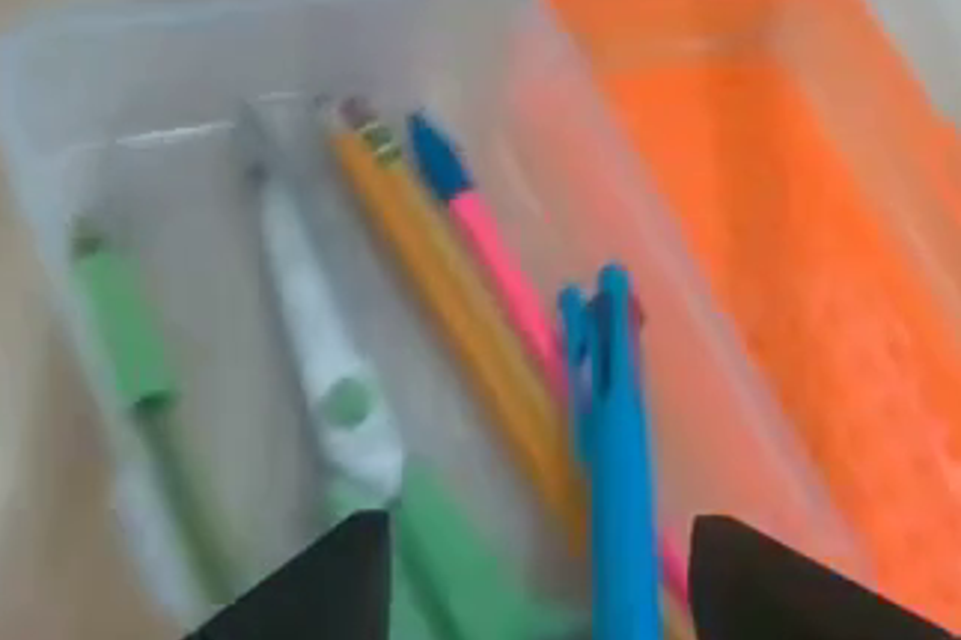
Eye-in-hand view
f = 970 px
In image terms, the vertical direction the blue pen located at (x=614, y=558) must move to reach the green pen located at (x=132, y=331) is up.
Carrying the green pen located at (x=132, y=331) to the blue pen located at (x=614, y=558) means a horizontal move to the right in the frame.
